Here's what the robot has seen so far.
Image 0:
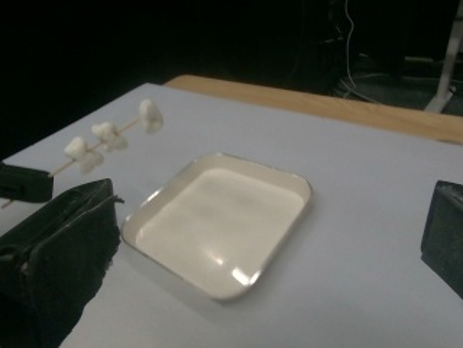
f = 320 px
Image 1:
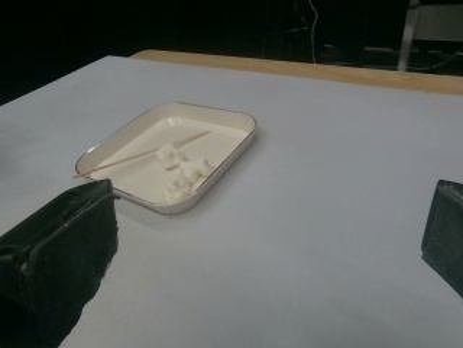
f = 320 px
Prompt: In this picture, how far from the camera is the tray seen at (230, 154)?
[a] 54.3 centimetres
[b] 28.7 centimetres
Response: b

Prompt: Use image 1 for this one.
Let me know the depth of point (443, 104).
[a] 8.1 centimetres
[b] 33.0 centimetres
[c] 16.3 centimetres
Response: b

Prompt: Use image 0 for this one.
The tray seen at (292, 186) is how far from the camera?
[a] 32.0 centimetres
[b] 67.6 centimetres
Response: a

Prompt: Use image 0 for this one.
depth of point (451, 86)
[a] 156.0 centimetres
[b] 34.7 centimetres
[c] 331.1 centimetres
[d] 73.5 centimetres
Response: a

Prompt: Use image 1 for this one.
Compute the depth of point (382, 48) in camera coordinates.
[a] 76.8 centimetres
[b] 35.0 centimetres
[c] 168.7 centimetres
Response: c

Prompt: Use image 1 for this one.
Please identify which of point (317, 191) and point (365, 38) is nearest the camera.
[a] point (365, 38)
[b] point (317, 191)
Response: b

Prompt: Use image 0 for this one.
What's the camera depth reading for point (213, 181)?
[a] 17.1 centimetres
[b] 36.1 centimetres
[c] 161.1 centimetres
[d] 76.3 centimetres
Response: b

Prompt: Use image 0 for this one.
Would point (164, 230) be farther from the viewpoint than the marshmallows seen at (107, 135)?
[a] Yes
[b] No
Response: a

